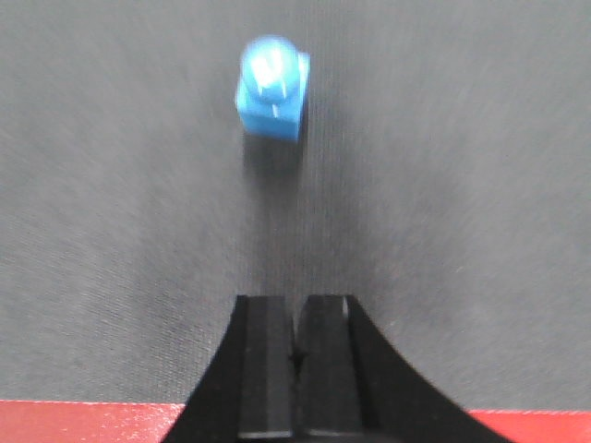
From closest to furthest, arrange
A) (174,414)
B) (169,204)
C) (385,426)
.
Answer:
1. (385,426)
2. (174,414)
3. (169,204)

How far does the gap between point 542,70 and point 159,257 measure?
0.776 feet

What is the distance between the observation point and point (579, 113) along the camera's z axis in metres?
0.257

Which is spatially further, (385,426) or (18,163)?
(18,163)

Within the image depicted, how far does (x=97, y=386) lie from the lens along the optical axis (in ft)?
0.756

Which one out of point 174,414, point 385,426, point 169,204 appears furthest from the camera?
point 169,204

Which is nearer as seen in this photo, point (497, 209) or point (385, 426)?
point (385, 426)

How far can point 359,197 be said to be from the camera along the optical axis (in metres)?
0.247

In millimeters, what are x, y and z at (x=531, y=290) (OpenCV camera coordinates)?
(123, 44, 240)

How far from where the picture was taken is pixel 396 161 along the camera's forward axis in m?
0.249

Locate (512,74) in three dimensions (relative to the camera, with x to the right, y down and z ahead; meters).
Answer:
(0.122, -0.074, 0.259)

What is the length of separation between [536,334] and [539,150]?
99 millimetres

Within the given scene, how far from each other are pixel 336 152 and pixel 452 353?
0.121 metres

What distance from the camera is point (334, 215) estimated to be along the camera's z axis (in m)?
0.245

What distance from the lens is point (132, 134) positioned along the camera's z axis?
25.0 centimetres

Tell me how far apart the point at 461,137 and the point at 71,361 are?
0.235 metres

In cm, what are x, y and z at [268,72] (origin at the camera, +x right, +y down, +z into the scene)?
(-1.1, -5.8, 19.6)

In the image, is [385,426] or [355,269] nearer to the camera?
[385,426]

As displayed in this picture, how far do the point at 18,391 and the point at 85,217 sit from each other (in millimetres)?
93

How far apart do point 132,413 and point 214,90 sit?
17.2cm

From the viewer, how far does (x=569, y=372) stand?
233 millimetres

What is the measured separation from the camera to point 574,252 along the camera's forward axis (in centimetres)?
24.3

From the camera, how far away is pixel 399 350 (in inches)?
9.27
